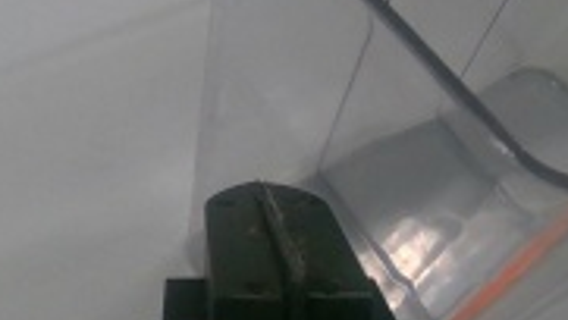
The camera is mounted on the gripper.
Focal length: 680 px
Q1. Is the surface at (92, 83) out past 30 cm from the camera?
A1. no

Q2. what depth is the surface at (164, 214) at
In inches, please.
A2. 6.8 in

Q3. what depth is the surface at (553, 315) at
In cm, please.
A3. 17.5 cm

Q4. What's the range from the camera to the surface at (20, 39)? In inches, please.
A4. 7.8 in

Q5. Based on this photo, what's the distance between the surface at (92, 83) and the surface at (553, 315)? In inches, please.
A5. 5.4 in

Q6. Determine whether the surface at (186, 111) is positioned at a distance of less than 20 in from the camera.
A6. yes

